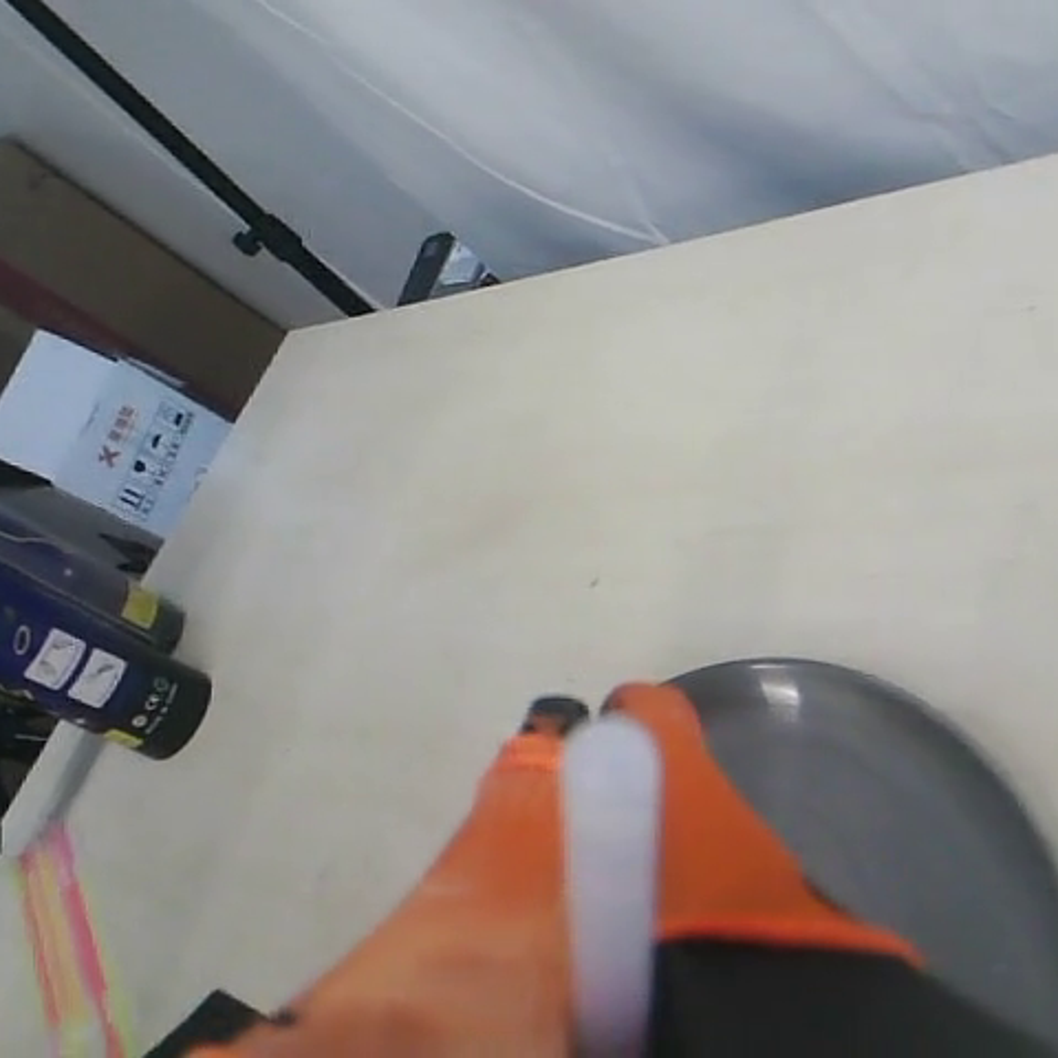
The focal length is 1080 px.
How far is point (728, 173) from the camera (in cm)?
69.0
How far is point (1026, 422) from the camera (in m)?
0.44
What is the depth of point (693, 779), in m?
0.10
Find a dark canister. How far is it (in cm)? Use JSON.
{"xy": [45, 640], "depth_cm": 64.7}
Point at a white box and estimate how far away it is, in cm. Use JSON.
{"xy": [100, 419], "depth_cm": 155.4}
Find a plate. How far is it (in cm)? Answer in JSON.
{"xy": [926, 838], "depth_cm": 36.9}
